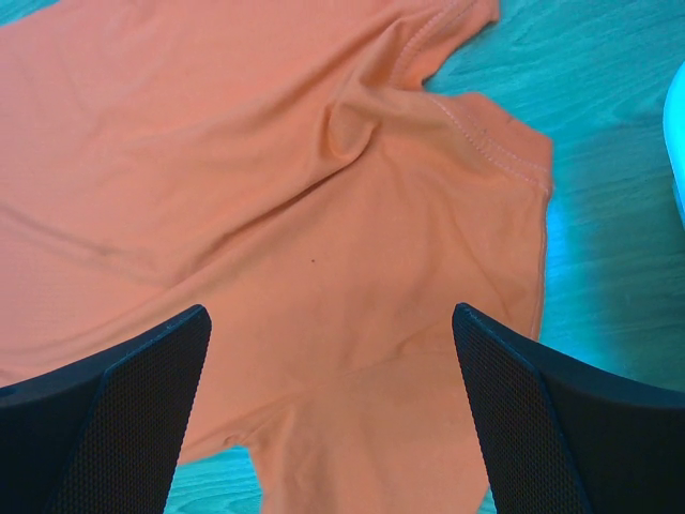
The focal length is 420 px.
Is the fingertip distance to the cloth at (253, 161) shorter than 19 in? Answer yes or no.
yes
